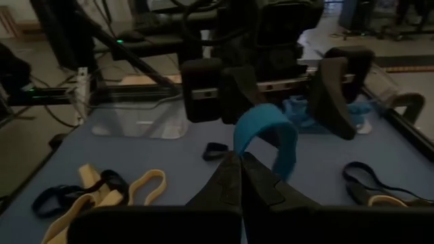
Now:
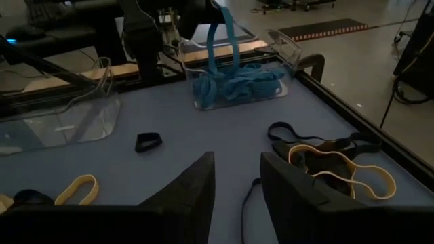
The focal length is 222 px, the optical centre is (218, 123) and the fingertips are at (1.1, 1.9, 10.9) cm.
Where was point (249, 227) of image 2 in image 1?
out of view
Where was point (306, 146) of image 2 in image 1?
[393, 198]
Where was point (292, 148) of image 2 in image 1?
[374, 196]
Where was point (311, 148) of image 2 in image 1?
[400, 202]
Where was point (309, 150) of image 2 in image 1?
[397, 204]
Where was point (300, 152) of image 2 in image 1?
[383, 203]
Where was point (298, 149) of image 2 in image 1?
[382, 200]
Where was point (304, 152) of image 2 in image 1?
[390, 205]
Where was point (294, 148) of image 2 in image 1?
[377, 198]
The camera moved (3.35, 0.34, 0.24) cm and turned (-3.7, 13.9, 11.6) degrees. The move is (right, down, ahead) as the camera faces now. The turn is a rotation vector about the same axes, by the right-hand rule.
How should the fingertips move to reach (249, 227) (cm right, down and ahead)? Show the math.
Match in image 1: out of view, so can't triangulate
Depth by eye ≈ 29.1 cm
Right of the camera = (x − centre x) × depth / focal length = (249 − 218) × 29.1 / 222 = 4.1 cm
Down from the camera = (y − centre y) × depth / focal length = (227 − 123) × 29.1 / 222 = 13.6 cm
From the fingertips = (right, down, depth) − fingertips = (4.1, 13.6, 29.1) − (1.1, 1.9, 10.9) = (3.0, 11.7, 18.2) cm
Between the fingers? no
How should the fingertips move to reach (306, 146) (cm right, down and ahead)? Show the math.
Match in image 1: (393, 198)
Lens distortion: small, but there's too little parallax to triangulate reliably
Depth by eye ≈ 33.9 cm
Right of the camera = (x − centre x) × depth / focal length = (306 − 218) × 33.9 / 222 = 13.4 cm
Down from the camera = (y − centre y) × depth / focal length = (146 − 123) × 33.9 / 222 = 3.5 cm
From the fingertips = (right, down, depth) − fingertips = (13.4, 3.5, 33.9) − (1.1, 1.9, 10.9) = (12.3, 1.6, 23.0) cm
Between the fingers? no
